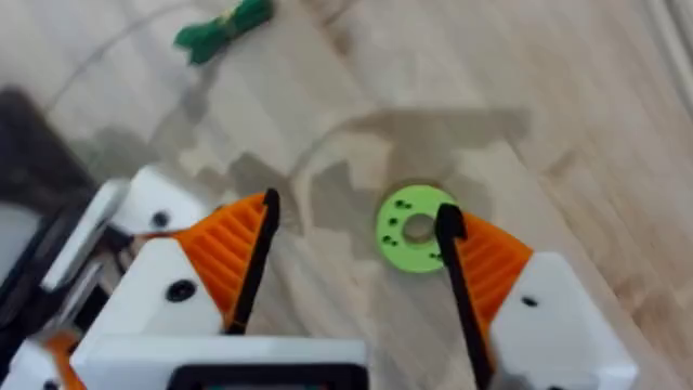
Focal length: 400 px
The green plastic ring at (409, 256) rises 2.0 cm from the tabletop.
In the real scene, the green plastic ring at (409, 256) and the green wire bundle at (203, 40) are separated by 28.8 cm, point to point.
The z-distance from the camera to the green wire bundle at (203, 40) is 37.3 cm.
